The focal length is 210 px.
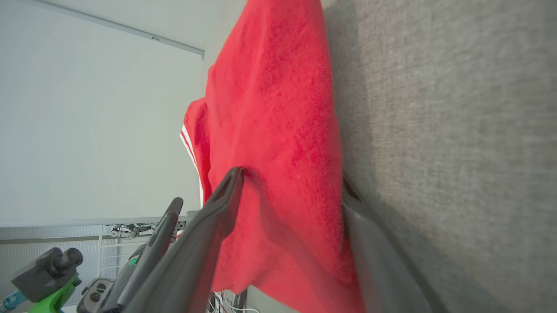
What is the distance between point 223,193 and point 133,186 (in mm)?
1123

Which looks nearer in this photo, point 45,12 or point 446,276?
point 446,276

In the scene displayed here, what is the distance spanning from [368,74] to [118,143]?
1.162 m

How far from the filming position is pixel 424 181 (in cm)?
6.9

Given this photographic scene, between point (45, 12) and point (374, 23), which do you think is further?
point (45, 12)

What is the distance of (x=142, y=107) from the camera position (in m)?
1.032

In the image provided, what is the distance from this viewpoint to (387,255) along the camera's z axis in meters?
0.060

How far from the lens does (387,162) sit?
8.0 centimetres

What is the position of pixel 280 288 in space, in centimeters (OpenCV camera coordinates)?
(0.1, 7.0, 11.3)

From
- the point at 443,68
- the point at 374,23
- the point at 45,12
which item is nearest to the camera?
the point at 443,68

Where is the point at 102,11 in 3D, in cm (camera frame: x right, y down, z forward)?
(-76.6, -63.2, 89.9)

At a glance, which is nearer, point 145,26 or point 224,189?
point 224,189

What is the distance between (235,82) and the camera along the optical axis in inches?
4.37

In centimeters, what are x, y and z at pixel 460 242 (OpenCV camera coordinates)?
(5.4, 2.6, 6.1)

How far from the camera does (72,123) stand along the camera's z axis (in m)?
0.848

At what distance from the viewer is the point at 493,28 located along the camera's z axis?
5.3 cm

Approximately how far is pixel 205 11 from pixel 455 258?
1068 millimetres

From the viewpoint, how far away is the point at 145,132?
1.032 meters

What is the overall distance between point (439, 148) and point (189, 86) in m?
1.273

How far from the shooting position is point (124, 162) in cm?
97.6

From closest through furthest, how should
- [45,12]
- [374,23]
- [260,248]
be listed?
1. [374,23]
2. [260,248]
3. [45,12]

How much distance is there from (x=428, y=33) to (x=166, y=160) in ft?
3.879

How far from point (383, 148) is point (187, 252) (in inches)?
3.00
